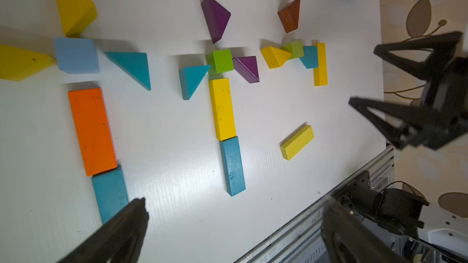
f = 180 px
With respect to the gripper tips, the lateral displacement of the green cube at x=219, y=58 is 2cm to the left.
Measured along the approach axis, the fingertips are short of the green cube at x=219, y=58 by 20cm.
The vertical component of the green cube at x=219, y=58's offset from the gripper axis, in the wrist image, is 3cm up.
Counting only the direction the gripper points, the teal block at x=230, y=149 is ahead of the jaw tips by 17cm.
